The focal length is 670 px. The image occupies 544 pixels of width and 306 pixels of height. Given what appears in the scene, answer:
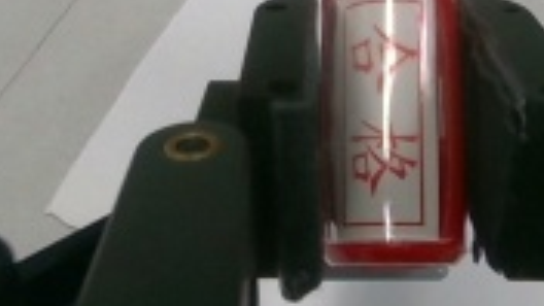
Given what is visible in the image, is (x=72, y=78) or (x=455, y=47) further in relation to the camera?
(x=72, y=78)

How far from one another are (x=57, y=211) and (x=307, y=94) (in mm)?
118

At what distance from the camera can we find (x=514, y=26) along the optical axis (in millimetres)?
97

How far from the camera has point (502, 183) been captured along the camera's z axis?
3.39 inches

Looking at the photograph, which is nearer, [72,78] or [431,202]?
[431,202]

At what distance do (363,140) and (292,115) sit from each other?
0.020 m

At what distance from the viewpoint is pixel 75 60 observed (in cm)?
20.1

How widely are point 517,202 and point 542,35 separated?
0.087 ft

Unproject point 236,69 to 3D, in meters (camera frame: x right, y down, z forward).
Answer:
(-0.010, -0.025, 0.200)

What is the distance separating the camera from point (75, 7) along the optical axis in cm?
20.7

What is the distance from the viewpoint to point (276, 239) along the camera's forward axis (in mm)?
91

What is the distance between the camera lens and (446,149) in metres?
0.099

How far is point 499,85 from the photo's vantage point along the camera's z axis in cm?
8.7

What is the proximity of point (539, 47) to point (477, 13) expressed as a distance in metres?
0.014

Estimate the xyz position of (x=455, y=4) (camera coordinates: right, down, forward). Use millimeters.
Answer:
(30, -24, 106)

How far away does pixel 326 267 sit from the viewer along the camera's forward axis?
102mm

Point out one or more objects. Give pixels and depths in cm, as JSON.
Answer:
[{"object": "red stamp", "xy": [391, 119], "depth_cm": 9.9}]
